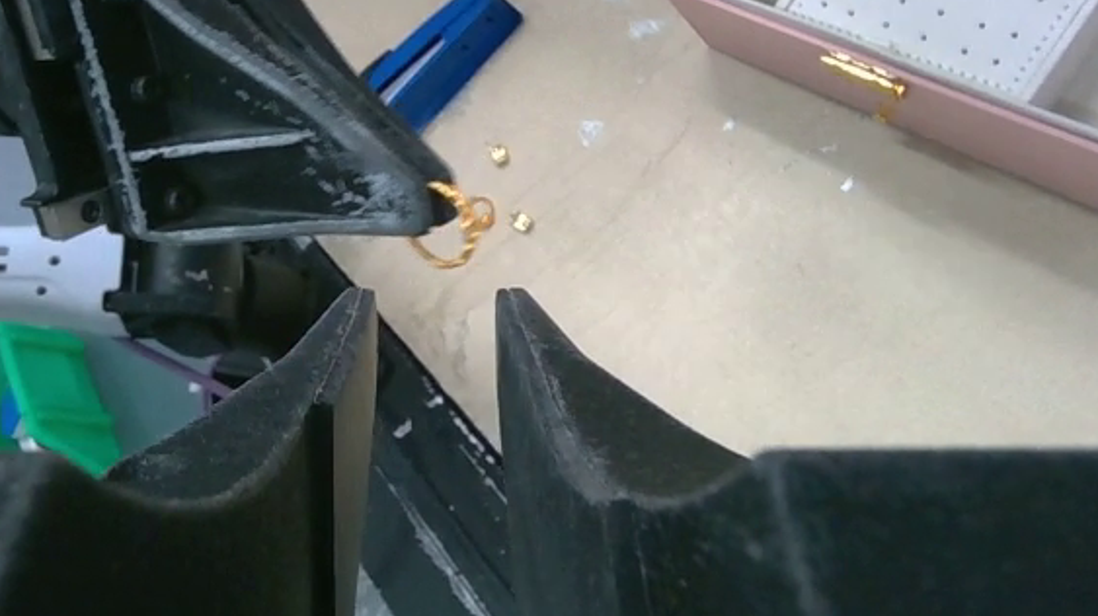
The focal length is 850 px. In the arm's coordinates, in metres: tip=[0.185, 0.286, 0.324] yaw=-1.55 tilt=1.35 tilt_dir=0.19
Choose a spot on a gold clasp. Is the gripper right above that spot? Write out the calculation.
Gold clasp: pixel (872, 75)
Where the gripper would land: (855, 460)
Error right in the picture: about 0.050 m
Error up in the picture: about 0.144 m
Picture right, in the arm's axes = (cos(yaw), sin(yaw)) = (cos(-1.55), sin(-1.55)) = (0.021, -1.000)
Picture up, in the arm's axes = (-sin(yaw), cos(yaw)) = (1.000, 0.021)
Move = error right * picture right + error up * picture up = 0.050 * (0.021, -1.000) + 0.144 * (1.000, 0.021) = (0.145, -0.047) m
Goal = tip + move = (0.185, 0.286) + (0.145, -0.047) = (0.330, 0.239) m
Distance to move = sqrt(0.145^2 + (-0.047)^2) = 0.152 m
Lined up (within 0.02 m)? 0.152 >= 0.02, so no
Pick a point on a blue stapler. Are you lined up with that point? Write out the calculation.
Blue stapler: pixel (418, 75)
Where the gripper would land: (855, 460)
Error right in the picture: about -0.220 m
Error up in the picture: about 0.262 m
Picture right, in the arm's axes = (cos(yaw), sin(yaw)) = (cos(-1.55), sin(-1.55)) = (0.021, -1.000)
Picture up, in the arm's axes = (-sin(yaw), cos(yaw)) = (1.000, 0.021)
Move = error right * picture right + error up * picture up = -0.220 * (0.021, -1.000) + 0.262 * (1.000, 0.021) = (0.257, 0.226) m
Goal = tip + move = (0.185, 0.286) + (0.257, 0.226) = (0.442, 0.512) m
Distance to move = sqrt(0.257^2 + 0.226^2) = 0.342 m
Lined up (within 0.02 m)? 0.342 >= 0.02, so no
